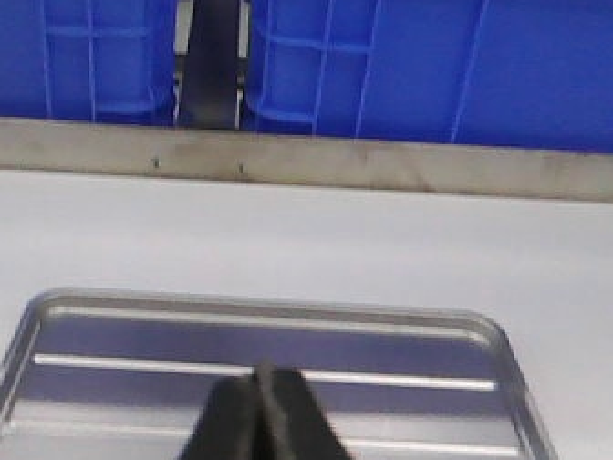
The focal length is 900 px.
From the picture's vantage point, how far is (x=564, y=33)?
1.835ft

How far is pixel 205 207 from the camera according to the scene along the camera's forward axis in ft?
1.843

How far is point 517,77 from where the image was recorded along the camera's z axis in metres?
0.578

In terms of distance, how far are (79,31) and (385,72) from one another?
0.636 feet

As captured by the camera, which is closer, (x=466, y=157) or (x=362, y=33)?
(x=362, y=33)

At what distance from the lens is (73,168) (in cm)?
58.9

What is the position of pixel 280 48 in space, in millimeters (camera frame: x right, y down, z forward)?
(-17, -114, 561)

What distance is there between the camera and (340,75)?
1.880ft

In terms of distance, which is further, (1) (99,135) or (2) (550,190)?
(2) (550,190)

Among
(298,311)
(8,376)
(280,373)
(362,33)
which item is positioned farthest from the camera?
(362,33)

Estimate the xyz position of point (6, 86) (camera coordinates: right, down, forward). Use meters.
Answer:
(-0.193, -0.092, 0.566)

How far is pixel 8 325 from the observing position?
1.433 feet

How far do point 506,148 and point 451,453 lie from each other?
10.50 inches

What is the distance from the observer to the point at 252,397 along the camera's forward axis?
0.345 ft

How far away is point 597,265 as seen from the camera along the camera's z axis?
54.6 centimetres

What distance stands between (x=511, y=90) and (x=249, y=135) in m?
0.171

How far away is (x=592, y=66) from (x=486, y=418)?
26.6 cm

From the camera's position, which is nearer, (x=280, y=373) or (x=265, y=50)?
(x=280, y=373)

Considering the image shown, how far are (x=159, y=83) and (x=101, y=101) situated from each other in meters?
0.040

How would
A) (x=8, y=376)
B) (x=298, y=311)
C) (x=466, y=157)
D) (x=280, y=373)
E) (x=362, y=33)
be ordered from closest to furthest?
(x=280, y=373)
(x=8, y=376)
(x=298, y=311)
(x=362, y=33)
(x=466, y=157)

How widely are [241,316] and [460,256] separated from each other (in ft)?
0.498

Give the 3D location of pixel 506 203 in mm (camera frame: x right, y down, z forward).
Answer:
(132, -18, 606)

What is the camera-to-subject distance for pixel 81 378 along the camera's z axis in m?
0.403
